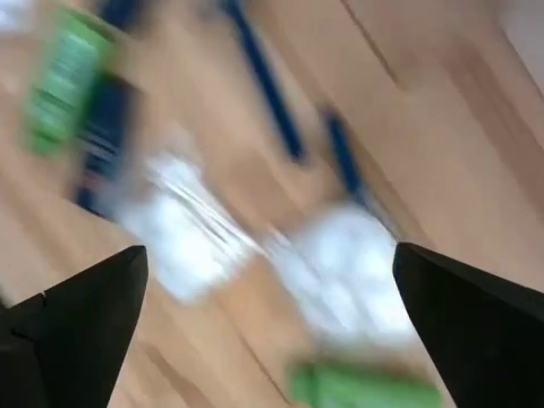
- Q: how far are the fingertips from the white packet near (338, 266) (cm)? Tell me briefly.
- Estimated at 14.1 centimeters.
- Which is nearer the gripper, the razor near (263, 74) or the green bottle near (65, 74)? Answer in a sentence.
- The razor is the closer one.
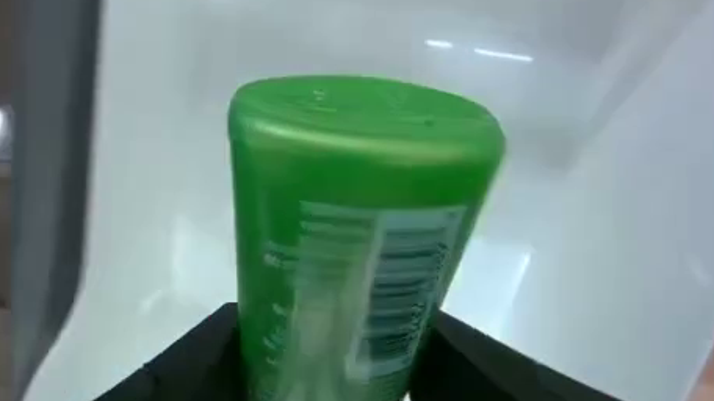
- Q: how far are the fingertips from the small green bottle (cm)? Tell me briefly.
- Estimated at 4.6 centimeters.
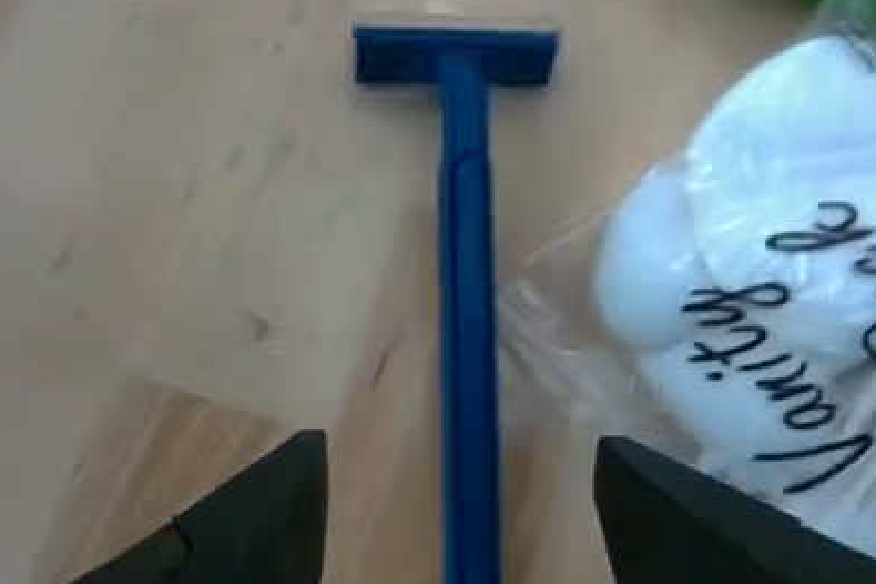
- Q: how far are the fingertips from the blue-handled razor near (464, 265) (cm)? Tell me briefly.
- Estimated at 3.8 centimeters.
